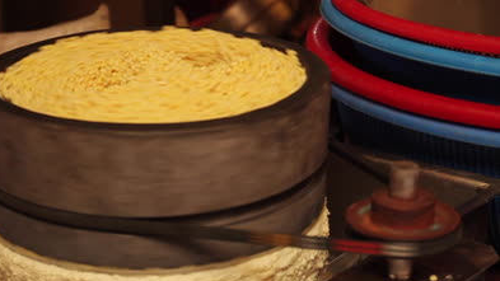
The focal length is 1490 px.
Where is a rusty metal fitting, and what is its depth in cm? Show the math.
Position in the image: (402, 210)
Edges: (347, 209), (456, 211)
Apparent size = sqrt((456 - 347)^2 + (211 - 209)^2) = 109 px
Actual size: about 12.3 cm
Depth = focal length * actual size / apparent size = 1490 * 12.3 / 109 = 168.1 cm
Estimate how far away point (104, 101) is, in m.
1.804
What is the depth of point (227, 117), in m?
1.739
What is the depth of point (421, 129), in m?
2.142
